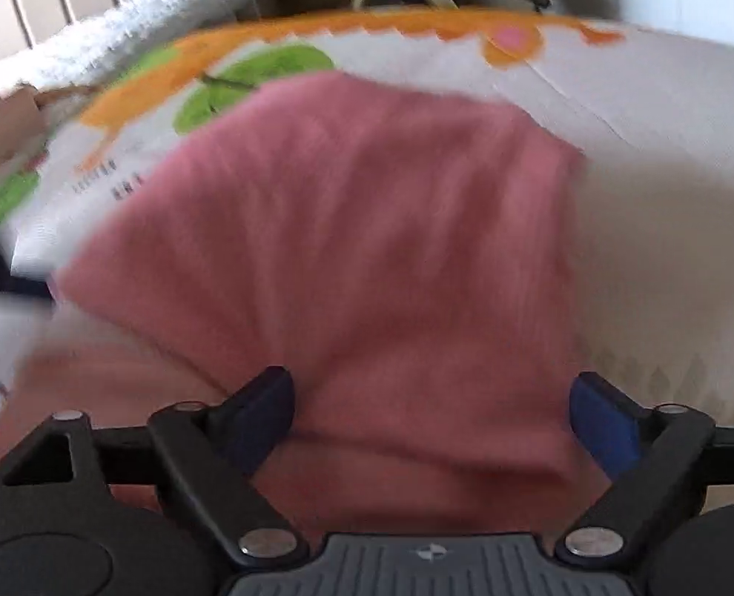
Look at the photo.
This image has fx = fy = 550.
Distance of the point at column 24, row 154 from the lens (centimeters)? About 54.6 cm
Distance of the point at column 251, row 307 from the lens (centimeters)? About 15.3 cm
Distance of the point at column 26, row 31 from the lens (centimeters)? About 136.9 cm
Distance of the point at column 126, row 16 from the lens (centimeters)? About 107.8 cm
Distance of the point at column 302, row 42 from the lens (centimeters)? About 47.4 cm
Distance of the point at column 138, row 79 from the lens (centimeters)? About 57.3 cm
